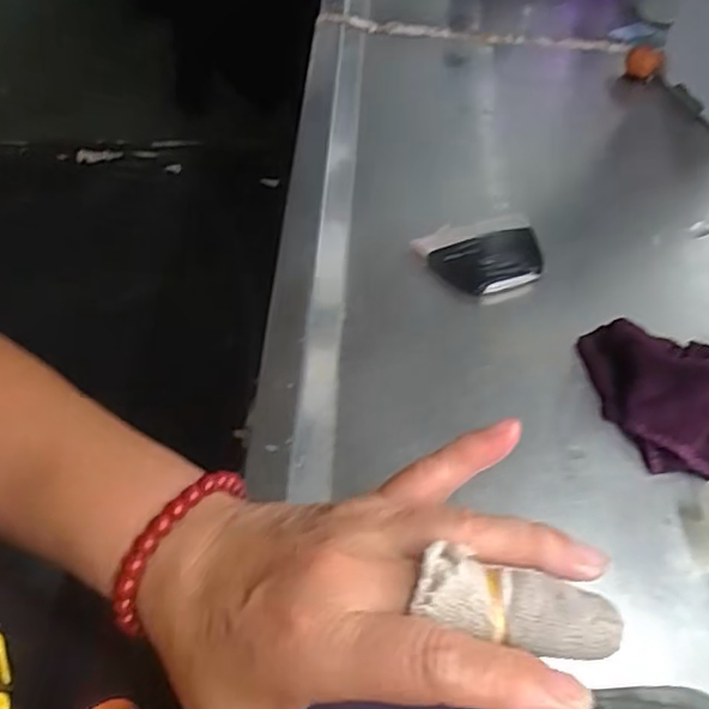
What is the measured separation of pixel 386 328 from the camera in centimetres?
41.9

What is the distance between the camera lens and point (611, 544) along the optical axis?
34.9cm

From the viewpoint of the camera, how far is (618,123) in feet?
1.870

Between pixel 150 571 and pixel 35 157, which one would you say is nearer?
pixel 150 571

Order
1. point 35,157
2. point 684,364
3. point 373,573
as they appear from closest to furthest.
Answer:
1. point 373,573
2. point 684,364
3. point 35,157

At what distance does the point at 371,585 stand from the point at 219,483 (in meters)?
0.086

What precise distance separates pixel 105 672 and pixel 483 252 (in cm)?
30.9

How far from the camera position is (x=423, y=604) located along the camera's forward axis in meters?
0.215

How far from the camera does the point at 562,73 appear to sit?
0.600 metres

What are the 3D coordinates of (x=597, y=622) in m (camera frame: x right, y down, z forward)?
(0.075, 0.082, 0.216)

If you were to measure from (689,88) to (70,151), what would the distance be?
90.2 cm

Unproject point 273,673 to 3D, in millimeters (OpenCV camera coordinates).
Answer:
(-23, 94, 216)

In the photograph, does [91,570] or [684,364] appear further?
[684,364]

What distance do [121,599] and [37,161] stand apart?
103.6 cm

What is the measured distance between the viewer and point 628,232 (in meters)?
0.498

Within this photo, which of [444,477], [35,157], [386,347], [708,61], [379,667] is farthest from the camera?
[35,157]

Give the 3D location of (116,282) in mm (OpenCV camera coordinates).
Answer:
(-310, -97, 943)

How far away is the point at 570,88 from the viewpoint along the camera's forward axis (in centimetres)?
59.0

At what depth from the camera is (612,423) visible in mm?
388

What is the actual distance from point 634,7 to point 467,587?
661 mm

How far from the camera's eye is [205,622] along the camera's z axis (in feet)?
0.774

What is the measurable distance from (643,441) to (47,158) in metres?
1.044

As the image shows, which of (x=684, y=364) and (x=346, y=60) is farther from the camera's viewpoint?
(x=346, y=60)
